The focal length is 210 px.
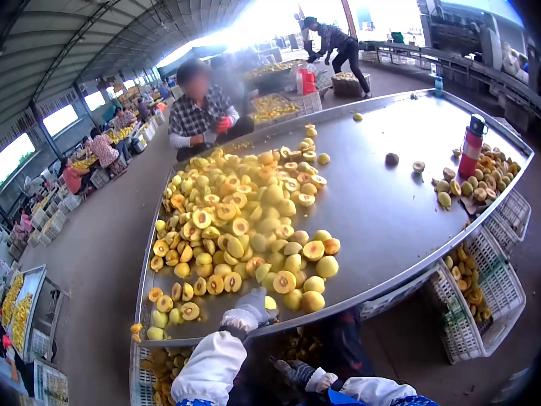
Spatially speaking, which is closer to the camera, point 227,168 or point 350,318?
point 350,318

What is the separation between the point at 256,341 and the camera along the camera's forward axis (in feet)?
2.051

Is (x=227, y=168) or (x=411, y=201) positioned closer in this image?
(x=411, y=201)

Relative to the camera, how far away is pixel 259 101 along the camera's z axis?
232.6 centimetres

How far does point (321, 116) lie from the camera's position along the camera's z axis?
4.119ft

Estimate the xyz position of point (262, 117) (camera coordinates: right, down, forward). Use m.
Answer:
(-0.069, -0.816, 1.876)

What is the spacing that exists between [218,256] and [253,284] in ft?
0.482

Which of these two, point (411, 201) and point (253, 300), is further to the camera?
point (411, 201)

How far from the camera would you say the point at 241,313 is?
1.333ft

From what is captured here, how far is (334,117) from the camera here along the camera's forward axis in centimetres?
121.4

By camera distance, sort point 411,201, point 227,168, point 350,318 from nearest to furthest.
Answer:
point 350,318 < point 411,201 < point 227,168

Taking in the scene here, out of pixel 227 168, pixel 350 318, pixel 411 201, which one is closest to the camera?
pixel 350 318

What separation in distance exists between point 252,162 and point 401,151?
737mm

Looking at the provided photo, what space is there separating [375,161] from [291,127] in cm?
59.1

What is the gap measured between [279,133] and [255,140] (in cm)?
15.4

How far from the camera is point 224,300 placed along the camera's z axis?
0.591m

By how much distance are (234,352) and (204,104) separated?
1.378 m

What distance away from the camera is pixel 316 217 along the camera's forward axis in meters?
0.736

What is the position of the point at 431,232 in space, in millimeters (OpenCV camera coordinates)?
(529, 98, 526)

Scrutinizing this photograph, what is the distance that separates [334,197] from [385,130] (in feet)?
1.984

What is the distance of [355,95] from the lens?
2.404 m

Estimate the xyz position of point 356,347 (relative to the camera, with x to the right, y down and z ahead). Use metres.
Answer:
(0.212, 0.348, 0.383)

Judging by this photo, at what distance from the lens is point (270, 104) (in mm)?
2175
